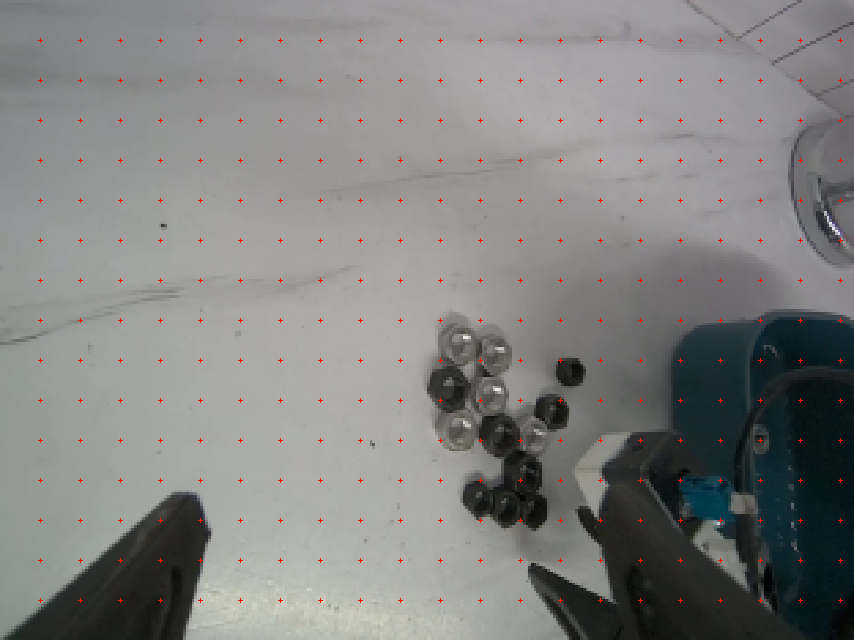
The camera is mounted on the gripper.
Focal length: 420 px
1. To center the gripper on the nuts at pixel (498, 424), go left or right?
right
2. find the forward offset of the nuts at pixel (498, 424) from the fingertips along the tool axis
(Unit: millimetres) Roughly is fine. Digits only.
144
